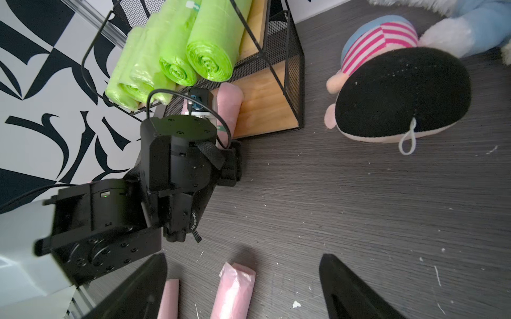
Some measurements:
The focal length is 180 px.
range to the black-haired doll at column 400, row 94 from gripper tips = 19.8 cm
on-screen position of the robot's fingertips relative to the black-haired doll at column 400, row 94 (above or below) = below
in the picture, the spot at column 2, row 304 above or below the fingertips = below
